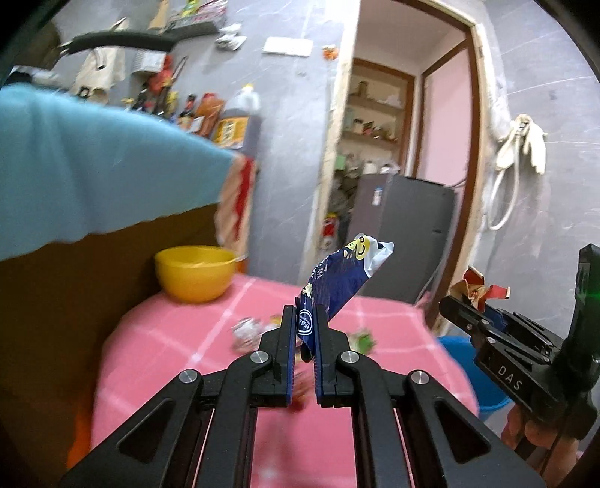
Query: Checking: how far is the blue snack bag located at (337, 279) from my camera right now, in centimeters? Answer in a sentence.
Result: The blue snack bag located at (337, 279) sits 15 centimeters from the camera.
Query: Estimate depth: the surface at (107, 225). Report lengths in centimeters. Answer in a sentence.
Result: The camera sees the surface at (107, 225) at a depth of 16 centimeters.
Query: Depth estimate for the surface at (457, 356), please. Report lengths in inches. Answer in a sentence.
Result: From the lens, the surface at (457, 356) is about 18 inches away.
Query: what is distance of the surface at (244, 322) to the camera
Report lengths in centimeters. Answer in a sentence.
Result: In camera coordinates, the surface at (244, 322) has a depth of 28 centimeters.
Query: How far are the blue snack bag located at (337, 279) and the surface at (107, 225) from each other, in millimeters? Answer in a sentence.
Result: The straight-line distance between the blue snack bag located at (337, 279) and the surface at (107, 225) is 207 millimeters.
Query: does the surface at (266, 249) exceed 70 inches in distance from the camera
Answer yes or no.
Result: No
